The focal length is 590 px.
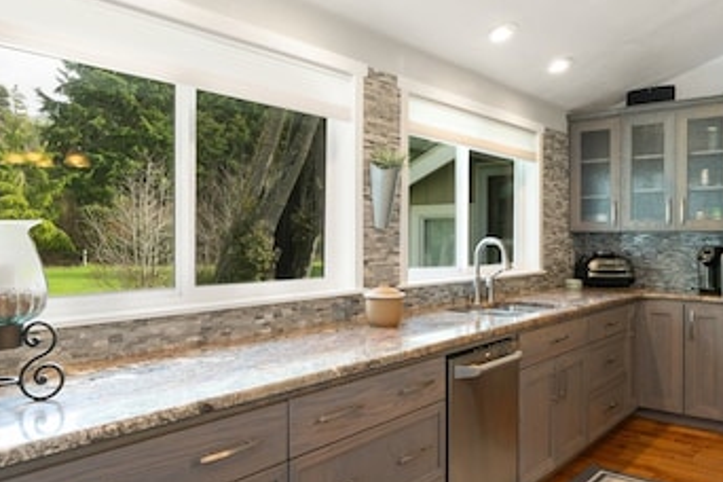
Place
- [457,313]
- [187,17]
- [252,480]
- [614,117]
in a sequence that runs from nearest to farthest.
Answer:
[252,480] → [187,17] → [457,313] → [614,117]

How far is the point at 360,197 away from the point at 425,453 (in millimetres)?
1249

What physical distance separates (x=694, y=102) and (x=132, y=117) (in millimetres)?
3953

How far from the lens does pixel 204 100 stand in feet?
7.85

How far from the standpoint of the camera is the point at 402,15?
2938mm

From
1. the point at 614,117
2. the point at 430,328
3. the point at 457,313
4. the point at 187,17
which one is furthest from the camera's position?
the point at 614,117

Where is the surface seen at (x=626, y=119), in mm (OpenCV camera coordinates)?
(2075, -946, 4611)

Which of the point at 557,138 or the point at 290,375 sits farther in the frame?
the point at 557,138

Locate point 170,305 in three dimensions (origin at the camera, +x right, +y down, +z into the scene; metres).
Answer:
(-0.72, 0.24, 2.24)

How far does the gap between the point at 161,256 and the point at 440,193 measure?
2036 millimetres

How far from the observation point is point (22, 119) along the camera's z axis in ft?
6.20

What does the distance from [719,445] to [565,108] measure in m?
2.66

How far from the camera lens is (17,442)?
117 cm

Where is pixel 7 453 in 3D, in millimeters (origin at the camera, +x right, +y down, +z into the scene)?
(-677, 407, 1140)

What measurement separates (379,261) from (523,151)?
6.08ft

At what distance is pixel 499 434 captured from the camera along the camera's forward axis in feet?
8.82

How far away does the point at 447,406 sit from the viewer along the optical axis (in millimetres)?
2385

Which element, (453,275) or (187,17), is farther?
(453,275)

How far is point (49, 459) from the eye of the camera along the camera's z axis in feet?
4.00

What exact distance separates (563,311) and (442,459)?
1.27m

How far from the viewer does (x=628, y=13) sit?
3447 millimetres

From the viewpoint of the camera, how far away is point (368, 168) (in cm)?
298

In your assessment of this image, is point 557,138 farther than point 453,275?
Yes
